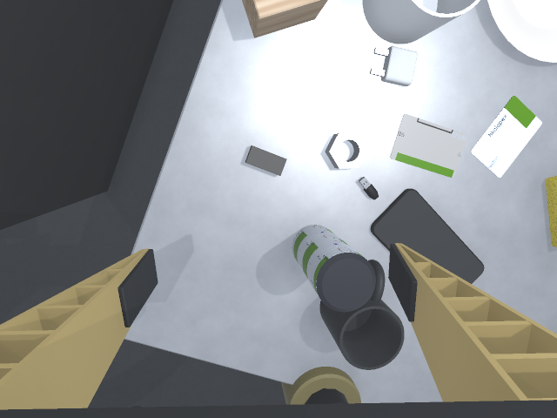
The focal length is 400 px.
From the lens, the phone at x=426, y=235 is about 47.6 centimeters away.
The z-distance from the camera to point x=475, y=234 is 49.3 centimeters.
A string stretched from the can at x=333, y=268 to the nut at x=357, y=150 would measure 16.6 centimeters.
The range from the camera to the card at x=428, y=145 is 46.7 centimeters.
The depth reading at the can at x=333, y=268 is 33.3 centimeters.
